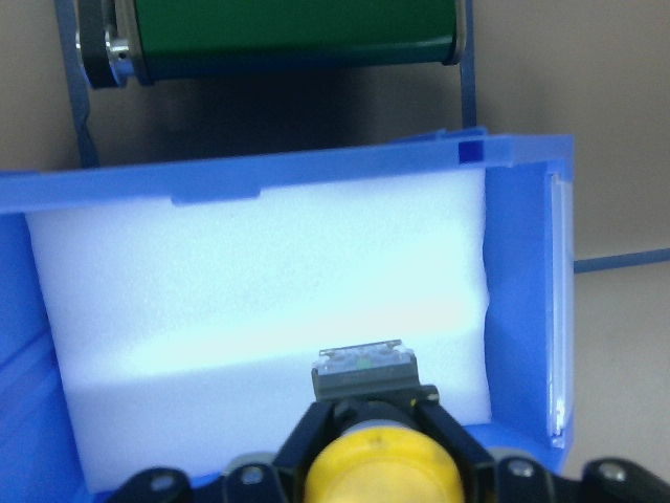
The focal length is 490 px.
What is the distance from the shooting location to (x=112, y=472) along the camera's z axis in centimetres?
28.7

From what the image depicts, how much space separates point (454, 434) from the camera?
0.422ft

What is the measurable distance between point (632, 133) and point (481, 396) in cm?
21.3

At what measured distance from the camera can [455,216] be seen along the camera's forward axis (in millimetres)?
299

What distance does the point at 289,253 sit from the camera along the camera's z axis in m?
0.286

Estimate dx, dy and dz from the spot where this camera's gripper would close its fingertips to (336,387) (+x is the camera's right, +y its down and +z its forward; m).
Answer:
(-0.012, -0.012, 0.005)

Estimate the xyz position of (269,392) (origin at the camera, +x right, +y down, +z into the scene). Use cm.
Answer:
(-4.1, 8.5, 29.6)

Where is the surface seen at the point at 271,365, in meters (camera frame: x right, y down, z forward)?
(-0.039, 0.068, 0.294)

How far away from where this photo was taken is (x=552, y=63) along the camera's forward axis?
324 millimetres

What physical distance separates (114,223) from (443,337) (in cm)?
20.7

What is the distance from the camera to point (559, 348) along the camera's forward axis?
27.8 centimetres

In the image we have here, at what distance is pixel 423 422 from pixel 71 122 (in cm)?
25.9

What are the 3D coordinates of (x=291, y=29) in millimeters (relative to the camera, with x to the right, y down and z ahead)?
(-21, -104, 228)

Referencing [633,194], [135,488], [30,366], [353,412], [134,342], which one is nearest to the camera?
[135,488]

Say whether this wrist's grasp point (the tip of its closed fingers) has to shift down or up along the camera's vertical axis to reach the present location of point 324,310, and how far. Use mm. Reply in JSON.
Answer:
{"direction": "up", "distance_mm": 22}

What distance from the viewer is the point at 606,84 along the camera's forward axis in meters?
0.333

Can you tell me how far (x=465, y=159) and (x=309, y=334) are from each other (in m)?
0.156

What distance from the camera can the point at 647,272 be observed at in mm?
363

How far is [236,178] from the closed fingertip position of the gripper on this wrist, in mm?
95

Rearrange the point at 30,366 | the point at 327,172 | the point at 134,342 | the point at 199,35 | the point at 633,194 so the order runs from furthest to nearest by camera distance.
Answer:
the point at 633,194
the point at 134,342
the point at 30,366
the point at 199,35
the point at 327,172

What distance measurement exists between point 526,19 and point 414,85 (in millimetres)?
87

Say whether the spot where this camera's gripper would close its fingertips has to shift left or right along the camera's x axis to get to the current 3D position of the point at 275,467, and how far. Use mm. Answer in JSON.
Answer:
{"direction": "left", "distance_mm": 26}

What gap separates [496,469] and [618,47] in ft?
1.079

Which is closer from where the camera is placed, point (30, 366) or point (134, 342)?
point (30, 366)

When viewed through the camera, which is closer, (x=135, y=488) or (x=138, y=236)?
(x=135, y=488)

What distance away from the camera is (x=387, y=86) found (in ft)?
1.012

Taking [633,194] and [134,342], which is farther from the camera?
[633,194]
